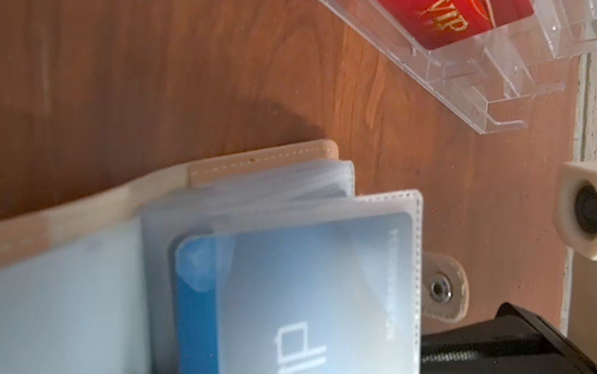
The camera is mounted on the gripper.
depth from camera for the spot at 16,157
Answer in cm. 10 cm
Estimate how far from the lens the spot at 526,5 is. Answer in cm. 18 cm
Is the separation between the spot at 348,330 and the camera under 5 cm? no
Give me the range from the camera to the spot at 389,156. Answer in cm. 20 cm
For this image, determine the depth of the spot at 250,173. Answer in cm. 14 cm
Looking at this photo, what's the depth of the spot at 118,30, in cm? 11 cm
Give me the range from the camera to the spot at 9,32. Answer in cm. 10 cm
